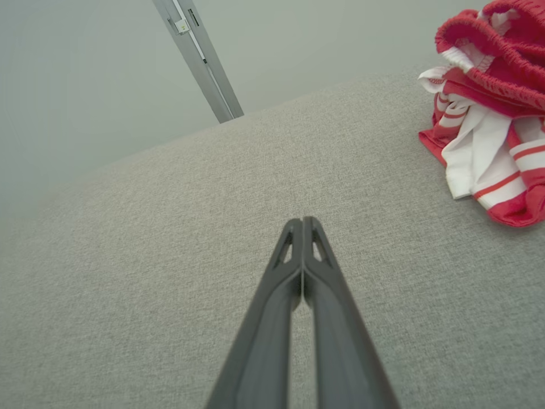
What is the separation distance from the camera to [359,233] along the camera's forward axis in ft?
0.634

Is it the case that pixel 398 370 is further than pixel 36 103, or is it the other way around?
pixel 36 103

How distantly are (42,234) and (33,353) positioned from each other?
7.45 inches

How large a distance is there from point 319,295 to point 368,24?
734 mm

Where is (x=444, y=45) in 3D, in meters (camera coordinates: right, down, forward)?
(0.111, -0.103, 0.172)

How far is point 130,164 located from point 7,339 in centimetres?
26.5

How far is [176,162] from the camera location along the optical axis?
1.225 ft

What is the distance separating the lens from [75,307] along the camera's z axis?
0.244 metres

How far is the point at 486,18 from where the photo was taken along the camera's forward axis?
17.0cm

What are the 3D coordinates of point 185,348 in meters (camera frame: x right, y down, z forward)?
(-0.056, 0.093, 0.184)

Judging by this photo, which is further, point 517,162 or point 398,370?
point 517,162

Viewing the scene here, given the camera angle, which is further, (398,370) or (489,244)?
(489,244)

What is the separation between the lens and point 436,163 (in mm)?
211

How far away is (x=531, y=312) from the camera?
0.129m

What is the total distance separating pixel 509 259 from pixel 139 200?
1.120 ft

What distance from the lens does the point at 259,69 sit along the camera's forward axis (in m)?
0.694

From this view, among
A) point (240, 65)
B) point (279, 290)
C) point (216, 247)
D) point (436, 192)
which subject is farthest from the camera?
point (240, 65)

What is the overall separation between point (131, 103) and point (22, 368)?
0.657m

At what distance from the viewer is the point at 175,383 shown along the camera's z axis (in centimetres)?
17.2

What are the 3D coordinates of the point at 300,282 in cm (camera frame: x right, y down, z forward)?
(0.8, 2.2, 7.9)

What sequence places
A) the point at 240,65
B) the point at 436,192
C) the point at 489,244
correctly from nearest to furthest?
the point at 489,244 → the point at 436,192 → the point at 240,65

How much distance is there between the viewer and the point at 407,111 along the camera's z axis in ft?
0.906

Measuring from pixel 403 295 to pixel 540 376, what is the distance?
0.067 meters
